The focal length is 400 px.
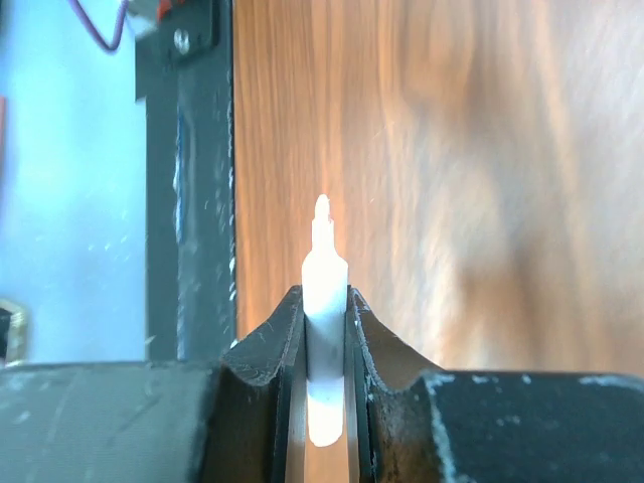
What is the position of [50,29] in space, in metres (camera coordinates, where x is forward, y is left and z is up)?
(0.495, 0.353, 0.276)

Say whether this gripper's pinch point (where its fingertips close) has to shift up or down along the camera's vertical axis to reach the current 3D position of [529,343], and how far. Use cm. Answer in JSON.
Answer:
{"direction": "down", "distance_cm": 3.3}

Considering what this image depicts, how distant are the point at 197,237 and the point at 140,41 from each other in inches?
8.63

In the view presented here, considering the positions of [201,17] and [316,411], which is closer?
[316,411]

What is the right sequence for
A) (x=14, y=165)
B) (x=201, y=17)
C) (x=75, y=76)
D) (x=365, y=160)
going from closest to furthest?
(x=365, y=160), (x=201, y=17), (x=75, y=76), (x=14, y=165)

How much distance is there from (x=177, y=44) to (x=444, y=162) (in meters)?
0.27

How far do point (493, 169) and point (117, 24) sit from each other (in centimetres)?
42.2

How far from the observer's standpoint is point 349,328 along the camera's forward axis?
102 millimetres

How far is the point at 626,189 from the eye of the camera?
0.615ft

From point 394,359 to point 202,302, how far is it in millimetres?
284

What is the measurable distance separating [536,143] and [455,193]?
1.94 inches

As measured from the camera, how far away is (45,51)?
50.1cm

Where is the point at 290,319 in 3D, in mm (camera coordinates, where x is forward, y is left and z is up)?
(107, 11, -19)

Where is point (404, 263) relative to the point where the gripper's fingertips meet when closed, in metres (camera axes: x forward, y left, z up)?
(0.097, -0.047, 0.008)

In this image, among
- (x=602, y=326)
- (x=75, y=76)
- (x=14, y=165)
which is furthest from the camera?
(x=14, y=165)

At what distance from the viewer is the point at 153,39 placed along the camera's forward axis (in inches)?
15.02

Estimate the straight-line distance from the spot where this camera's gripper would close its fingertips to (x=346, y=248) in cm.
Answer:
12.1

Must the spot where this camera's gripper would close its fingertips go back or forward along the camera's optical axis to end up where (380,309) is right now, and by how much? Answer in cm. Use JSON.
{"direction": "forward", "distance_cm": 10.4}

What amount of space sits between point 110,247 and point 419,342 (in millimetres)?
336

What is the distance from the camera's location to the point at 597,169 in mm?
194

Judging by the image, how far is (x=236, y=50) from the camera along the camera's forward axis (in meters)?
0.33

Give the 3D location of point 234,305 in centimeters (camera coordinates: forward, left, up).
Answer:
(32.0, 7.7, -4.7)

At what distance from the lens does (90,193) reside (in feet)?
1.43

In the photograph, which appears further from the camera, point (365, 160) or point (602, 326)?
point (365, 160)

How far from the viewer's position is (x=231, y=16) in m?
0.34

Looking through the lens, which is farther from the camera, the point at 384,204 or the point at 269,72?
the point at 269,72

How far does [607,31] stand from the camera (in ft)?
0.64
